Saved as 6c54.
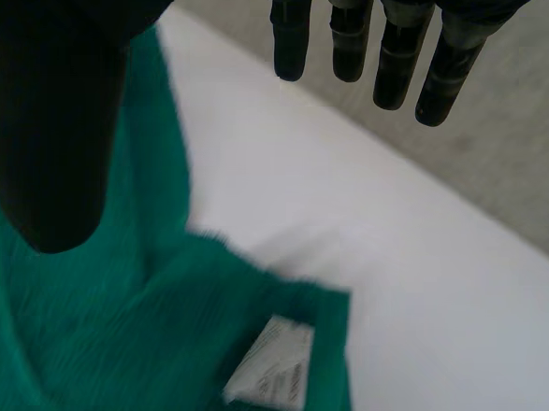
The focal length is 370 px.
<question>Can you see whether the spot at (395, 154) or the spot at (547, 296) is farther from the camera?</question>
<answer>the spot at (395, 154)</answer>
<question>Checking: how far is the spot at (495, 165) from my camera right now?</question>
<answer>57.0cm</answer>
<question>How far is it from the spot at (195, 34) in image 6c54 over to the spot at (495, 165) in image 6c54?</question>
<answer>59.7cm</answer>
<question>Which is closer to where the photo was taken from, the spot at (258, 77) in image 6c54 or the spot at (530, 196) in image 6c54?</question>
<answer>the spot at (530, 196) in image 6c54</answer>
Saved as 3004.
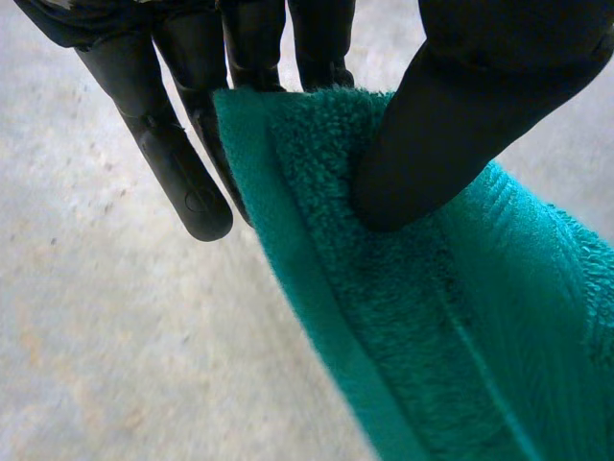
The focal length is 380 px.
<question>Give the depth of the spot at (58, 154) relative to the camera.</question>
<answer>70.0cm</answer>
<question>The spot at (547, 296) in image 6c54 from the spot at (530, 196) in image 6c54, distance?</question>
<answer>16.3cm</answer>
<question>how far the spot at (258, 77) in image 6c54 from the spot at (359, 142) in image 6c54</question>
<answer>21.9cm</answer>
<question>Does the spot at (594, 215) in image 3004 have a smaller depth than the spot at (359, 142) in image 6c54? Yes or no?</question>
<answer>no</answer>
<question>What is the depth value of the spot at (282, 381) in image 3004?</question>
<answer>66.0cm</answer>
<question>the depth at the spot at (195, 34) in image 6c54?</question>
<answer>73.1cm</answer>
